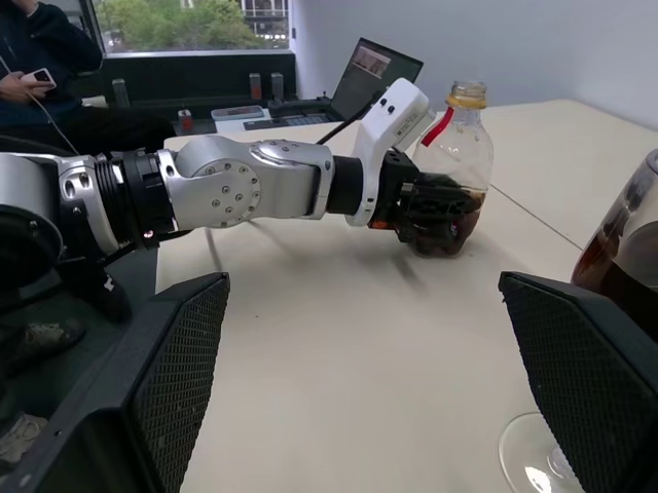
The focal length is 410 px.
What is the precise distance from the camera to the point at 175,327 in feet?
0.233

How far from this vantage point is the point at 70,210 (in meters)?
0.251

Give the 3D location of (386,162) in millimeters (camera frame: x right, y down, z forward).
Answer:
(47, -67, 321)

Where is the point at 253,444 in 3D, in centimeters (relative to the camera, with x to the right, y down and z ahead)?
(-4.3, 11.6, 23.6)

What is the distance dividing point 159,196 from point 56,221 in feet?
0.205

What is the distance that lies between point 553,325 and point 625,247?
3.95 inches

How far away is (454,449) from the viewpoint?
0.237m

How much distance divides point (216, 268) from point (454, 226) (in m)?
0.219

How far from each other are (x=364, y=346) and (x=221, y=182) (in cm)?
15.7

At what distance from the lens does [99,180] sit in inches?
10.19

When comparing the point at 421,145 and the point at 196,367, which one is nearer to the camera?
the point at 196,367

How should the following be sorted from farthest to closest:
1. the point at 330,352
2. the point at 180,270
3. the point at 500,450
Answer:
the point at 180,270, the point at 330,352, the point at 500,450

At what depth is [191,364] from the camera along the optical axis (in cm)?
7.7

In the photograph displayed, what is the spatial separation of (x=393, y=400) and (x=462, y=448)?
0.049 m

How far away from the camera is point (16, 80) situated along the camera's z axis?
1196 millimetres

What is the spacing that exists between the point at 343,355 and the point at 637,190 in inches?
7.97

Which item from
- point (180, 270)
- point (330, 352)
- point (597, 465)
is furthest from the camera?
point (180, 270)

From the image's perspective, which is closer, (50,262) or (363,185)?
(50,262)

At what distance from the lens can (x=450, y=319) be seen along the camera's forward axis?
1.062 ft

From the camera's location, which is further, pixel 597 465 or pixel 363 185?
pixel 363 185

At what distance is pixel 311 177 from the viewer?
0.310 metres

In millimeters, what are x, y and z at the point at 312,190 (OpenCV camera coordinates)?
(-11, -45, 319)

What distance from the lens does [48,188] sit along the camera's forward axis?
0.247 metres
